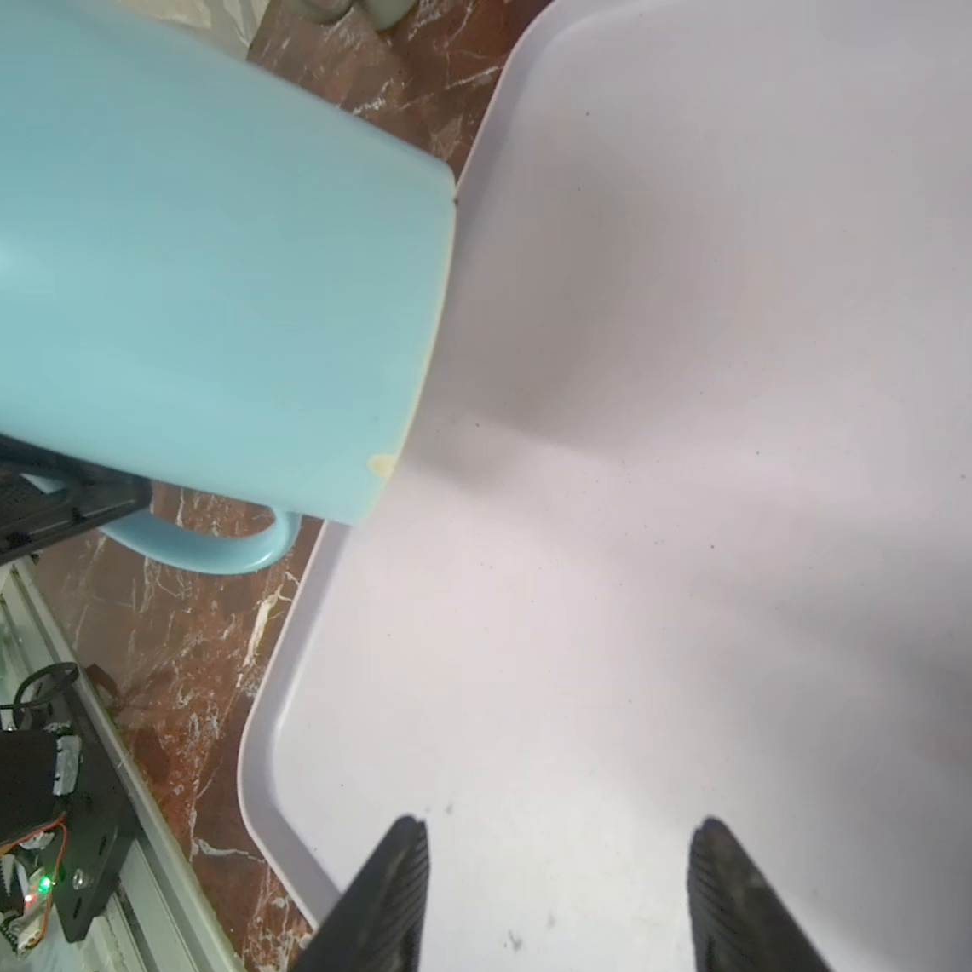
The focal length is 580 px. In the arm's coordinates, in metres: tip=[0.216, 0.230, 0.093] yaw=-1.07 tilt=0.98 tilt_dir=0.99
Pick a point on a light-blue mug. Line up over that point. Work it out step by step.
Light-blue mug: pixel (79, 232)
Going straight down, the gripper lands at: (713, 801)
Offset right in the picture ~ -0.042 m
Offset up in the picture ~ 0.088 m
Picture right, in the arm's axes = (cos(yaw), sin(yaw)) = (cos(-1.07), sin(-1.07)) = (0.480, -0.877)
Picture up, in the arm's axes = (-sin(yaw), cos(yaw)) = (0.877, 0.480)
Move = offset right * picture right + offset up * picture up = -0.042 * (0.480, -0.877) + 0.088 * (0.877, 0.480) = (0.057, 0.079) m
Target = tip + move = (0.216, 0.230) + (0.057, 0.079) = (0.273, 0.309) m
Length of the move = sqrt(0.057**2 + 0.079**2) = 0.097 m
Lined up before the move (within 0.02 m)? 0.097 >= 0.02, so no
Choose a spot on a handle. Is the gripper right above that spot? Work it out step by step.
Handle: pixel (215, 555)
Going straight down, the gripper lands at: (713, 801)
Offset right in the picture ~ -0.102 m
Offset up in the picture ~ 0.062 m
Picture right, in the arm's axes = (cos(yaw), sin(yaw)) = (cos(-1.07), sin(-1.07)) = (0.480, -0.877)
Picture up, in the arm's axes = (-sin(yaw), cos(yaw)) = (0.877, 0.480)
Move = offset right * picture right + offset up * picture up = -0.102 * (0.480, -0.877) + 0.062 * (0.877, 0.480) = (0.005, 0.119) m
Target = tip + move = (0.216, 0.230) + (0.005, 0.119) = (0.221, 0.349) m
Length of the move = sqrt(0.005**2 + 0.119**2) = 0.119 m
Lined up (within 0.02 m)? 0.119 >= 0.02, so no
